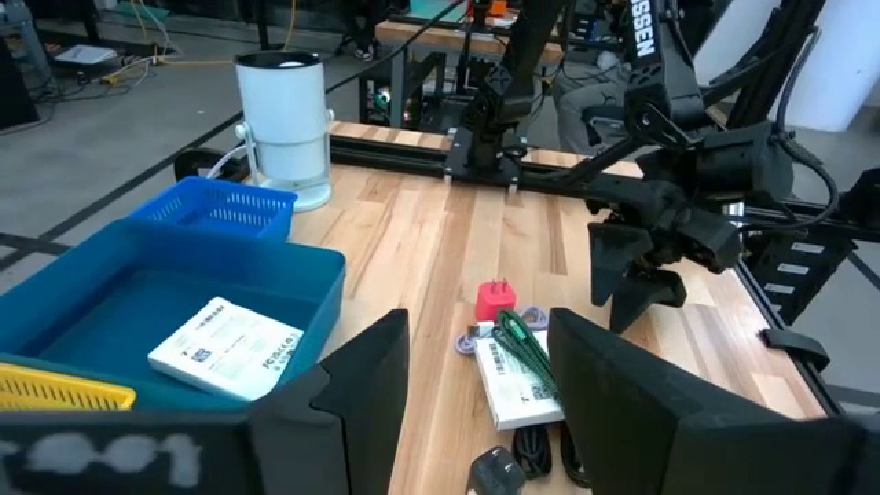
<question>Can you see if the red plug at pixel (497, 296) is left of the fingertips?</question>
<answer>no</answer>
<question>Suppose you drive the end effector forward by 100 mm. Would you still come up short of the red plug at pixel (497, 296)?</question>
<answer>yes</answer>
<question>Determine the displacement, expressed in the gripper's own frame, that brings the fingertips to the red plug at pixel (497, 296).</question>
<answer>right by 44 mm / down by 143 mm / forward by 318 mm</answer>
